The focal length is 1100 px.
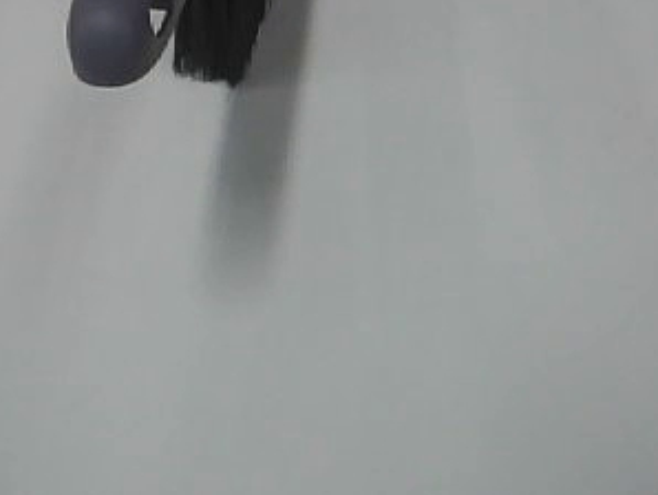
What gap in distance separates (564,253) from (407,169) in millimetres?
76

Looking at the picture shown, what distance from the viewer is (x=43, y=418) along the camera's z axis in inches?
15.17

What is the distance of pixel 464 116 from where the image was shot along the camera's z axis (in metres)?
0.502

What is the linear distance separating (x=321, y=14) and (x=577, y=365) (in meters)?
0.225

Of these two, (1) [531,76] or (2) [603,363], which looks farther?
(1) [531,76]

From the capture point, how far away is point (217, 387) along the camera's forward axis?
1.308 ft

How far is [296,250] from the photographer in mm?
444

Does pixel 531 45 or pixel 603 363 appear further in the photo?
pixel 531 45

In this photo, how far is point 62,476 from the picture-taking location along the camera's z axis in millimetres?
371

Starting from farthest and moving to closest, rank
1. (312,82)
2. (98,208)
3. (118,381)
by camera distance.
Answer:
(312,82) → (98,208) → (118,381)

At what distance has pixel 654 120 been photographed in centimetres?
50.7

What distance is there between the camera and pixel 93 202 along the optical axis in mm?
454

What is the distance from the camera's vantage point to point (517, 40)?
1.764ft

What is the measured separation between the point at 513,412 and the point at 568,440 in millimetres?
22

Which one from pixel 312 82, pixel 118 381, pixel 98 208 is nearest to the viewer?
pixel 118 381

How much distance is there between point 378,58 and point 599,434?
0.705ft

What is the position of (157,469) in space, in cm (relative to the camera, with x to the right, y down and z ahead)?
(-5.9, 7.6, 37.6)

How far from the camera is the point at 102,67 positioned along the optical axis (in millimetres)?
316

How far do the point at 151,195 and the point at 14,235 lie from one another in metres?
0.058

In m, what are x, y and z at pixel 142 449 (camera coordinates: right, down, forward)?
(-0.065, 0.070, 0.380)

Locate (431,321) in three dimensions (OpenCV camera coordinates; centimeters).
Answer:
(3.9, 2.8, 42.4)

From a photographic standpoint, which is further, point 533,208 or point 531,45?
point 531,45

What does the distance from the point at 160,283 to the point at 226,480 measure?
90mm
